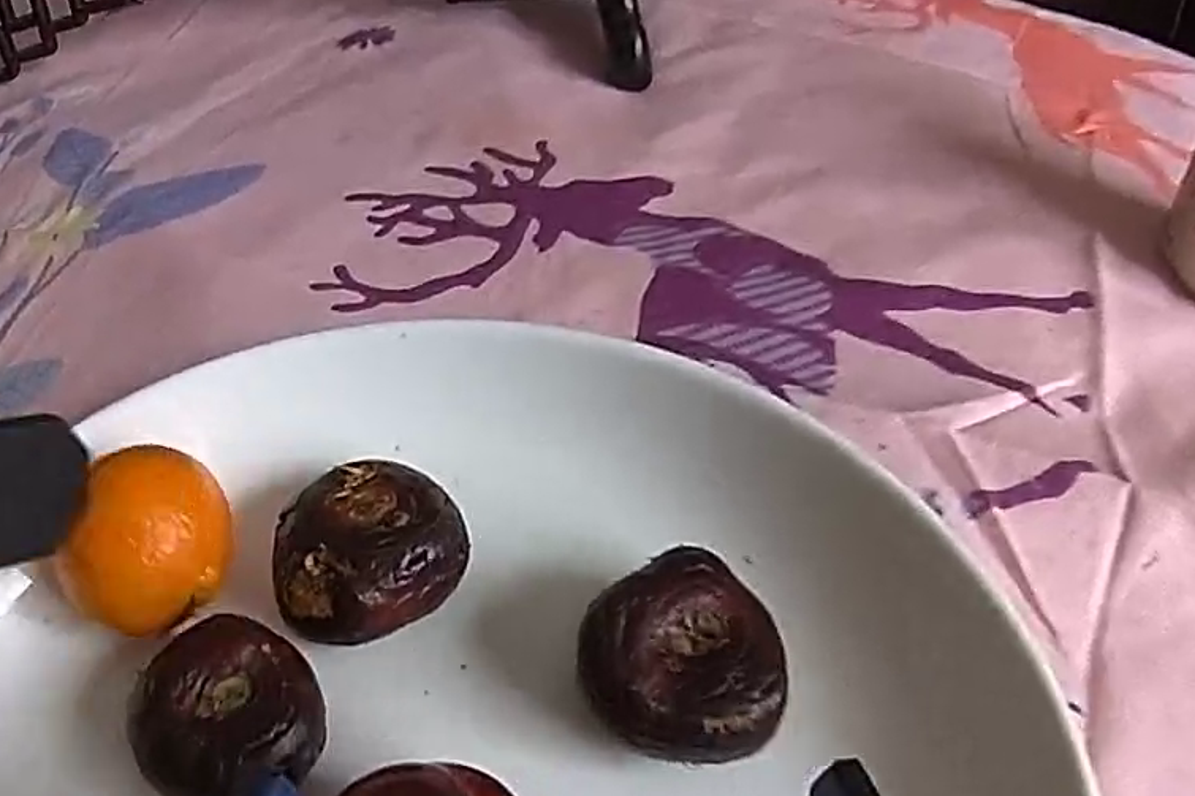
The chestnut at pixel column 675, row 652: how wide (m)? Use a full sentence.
Edge to edge, the chestnut at pixel column 675, row 652 spans 0.038 m.

